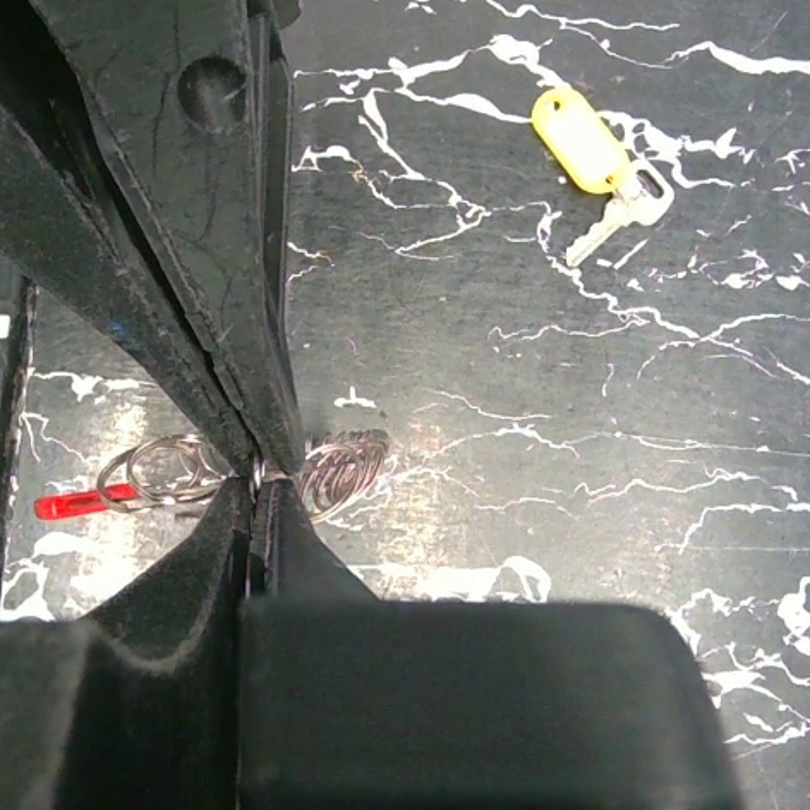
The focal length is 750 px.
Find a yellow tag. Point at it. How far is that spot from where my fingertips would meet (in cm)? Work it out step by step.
Where the fingertips would meet: pixel (257, 494), depth: about 14.9 cm
Yellow tag: pixel (570, 127), depth: about 29.8 cm
Ahead = object depth - fingertip depth = 29.8 - 14.9 = 14.9 cm
Right of the fingertips: about 11.8 cm
Down from the fingertips: about -12.9 cm
Distance = sqrt(ahead^2 + right^2 + down^2) = sqrt(14.9^2 + 11.8^2 + (-12.9)^2) = 23.0 cm
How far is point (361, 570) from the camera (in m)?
0.293
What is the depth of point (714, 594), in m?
0.293
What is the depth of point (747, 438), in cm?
29.7
